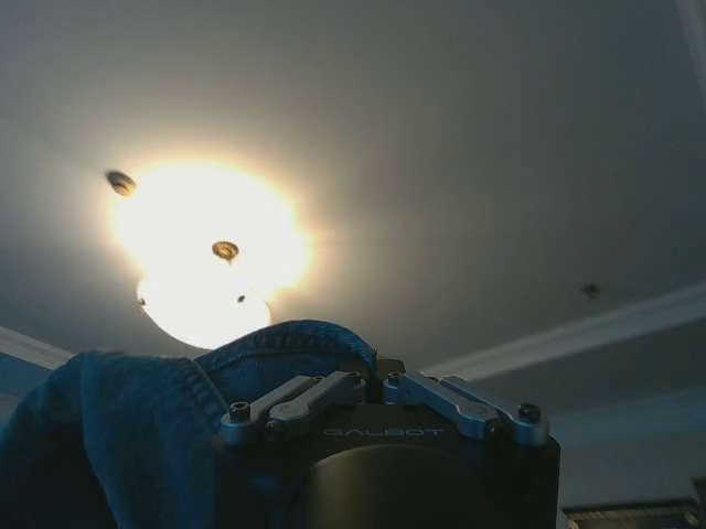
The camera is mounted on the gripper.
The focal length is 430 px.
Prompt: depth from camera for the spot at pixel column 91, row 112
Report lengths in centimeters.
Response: 142 cm.

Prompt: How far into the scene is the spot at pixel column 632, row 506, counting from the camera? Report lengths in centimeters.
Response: 269 cm.

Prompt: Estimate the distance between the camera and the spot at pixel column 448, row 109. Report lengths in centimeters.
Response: 143 cm.

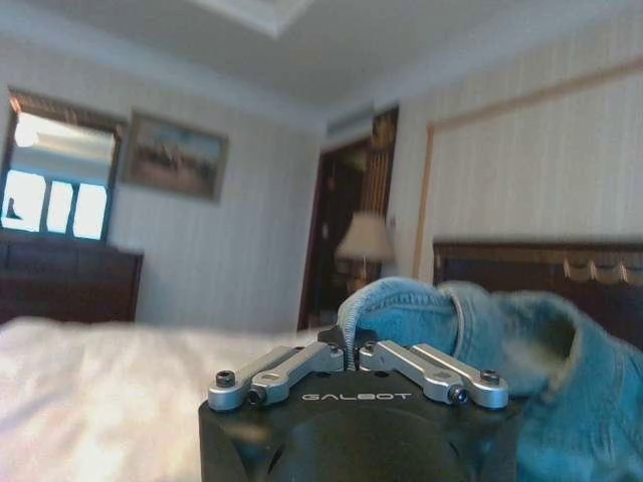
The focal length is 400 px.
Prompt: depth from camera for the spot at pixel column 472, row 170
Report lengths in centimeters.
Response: 241 cm.

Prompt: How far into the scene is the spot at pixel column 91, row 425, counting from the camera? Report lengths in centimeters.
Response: 64 cm.

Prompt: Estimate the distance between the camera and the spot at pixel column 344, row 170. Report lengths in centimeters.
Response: 398 cm.

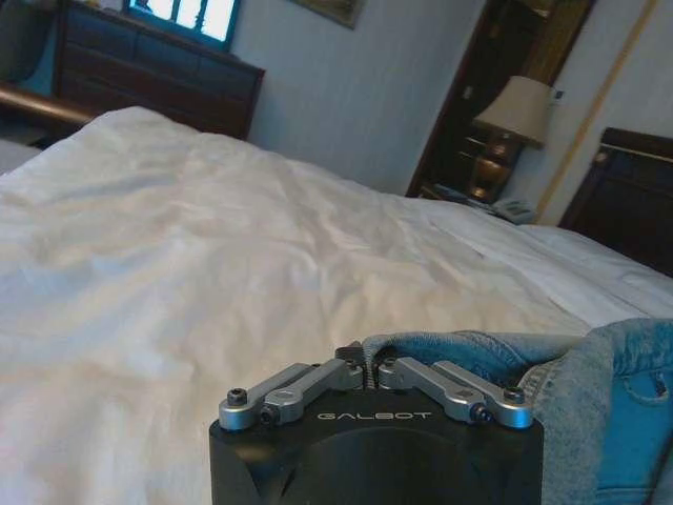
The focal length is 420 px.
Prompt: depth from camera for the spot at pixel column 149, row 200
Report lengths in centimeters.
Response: 66 cm.

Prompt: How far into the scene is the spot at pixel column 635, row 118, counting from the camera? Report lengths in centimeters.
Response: 198 cm.

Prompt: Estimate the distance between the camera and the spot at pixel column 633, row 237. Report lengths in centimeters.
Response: 184 cm.

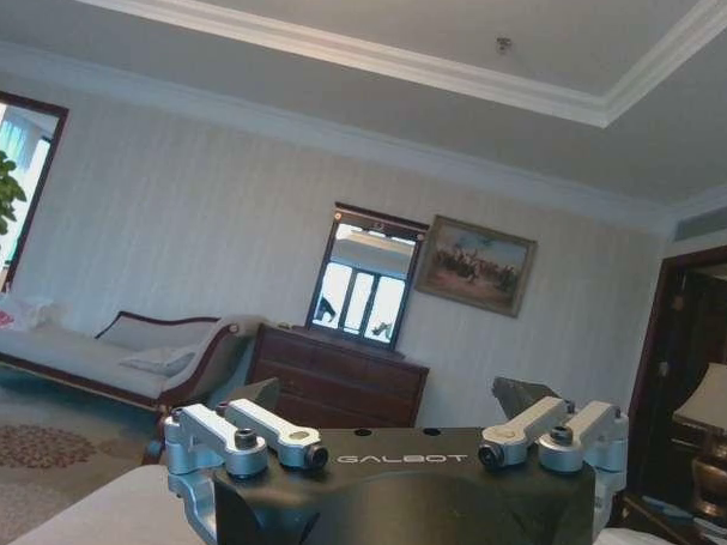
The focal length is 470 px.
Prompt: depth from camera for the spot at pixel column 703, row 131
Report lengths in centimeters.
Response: 251 cm.

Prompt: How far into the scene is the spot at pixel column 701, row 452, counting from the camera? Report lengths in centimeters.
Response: 233 cm.

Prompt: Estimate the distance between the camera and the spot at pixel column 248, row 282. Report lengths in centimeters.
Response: 367 cm.

